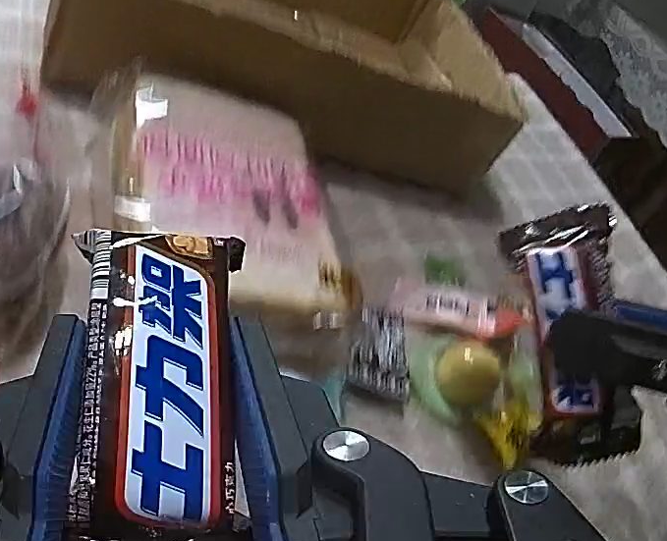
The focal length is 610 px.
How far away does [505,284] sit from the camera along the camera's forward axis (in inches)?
13.09

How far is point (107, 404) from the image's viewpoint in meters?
0.097

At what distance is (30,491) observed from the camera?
71 mm

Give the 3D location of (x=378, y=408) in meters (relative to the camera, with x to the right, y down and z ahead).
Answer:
(0.019, 0.053, 0.229)

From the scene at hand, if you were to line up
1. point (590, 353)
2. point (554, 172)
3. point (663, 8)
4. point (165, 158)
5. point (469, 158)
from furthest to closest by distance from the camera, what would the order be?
point (663, 8), point (554, 172), point (469, 158), point (165, 158), point (590, 353)

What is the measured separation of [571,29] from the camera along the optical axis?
3.876 feet

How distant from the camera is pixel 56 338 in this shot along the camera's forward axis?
0.103 meters

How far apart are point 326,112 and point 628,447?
0.649 feet

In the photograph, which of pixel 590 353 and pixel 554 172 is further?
pixel 554 172

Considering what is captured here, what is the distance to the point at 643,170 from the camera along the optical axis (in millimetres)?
1497

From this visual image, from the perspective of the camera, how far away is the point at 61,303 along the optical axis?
18.3cm

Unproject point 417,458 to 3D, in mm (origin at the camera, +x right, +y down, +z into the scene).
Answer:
(35, 71, 224)

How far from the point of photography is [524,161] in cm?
45.4

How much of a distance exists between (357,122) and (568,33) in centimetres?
108.5

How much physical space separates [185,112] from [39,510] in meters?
0.174

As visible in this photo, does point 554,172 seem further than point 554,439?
Yes

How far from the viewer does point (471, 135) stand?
313 millimetres

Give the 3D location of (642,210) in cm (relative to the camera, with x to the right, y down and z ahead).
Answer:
(86.6, -12.3, 150.9)

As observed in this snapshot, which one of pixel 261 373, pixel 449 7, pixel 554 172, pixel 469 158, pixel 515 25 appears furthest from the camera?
pixel 515 25

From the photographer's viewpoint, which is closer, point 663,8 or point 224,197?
point 224,197

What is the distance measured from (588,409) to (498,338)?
81 millimetres

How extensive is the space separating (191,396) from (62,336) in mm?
27

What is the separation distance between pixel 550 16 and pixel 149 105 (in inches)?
47.47
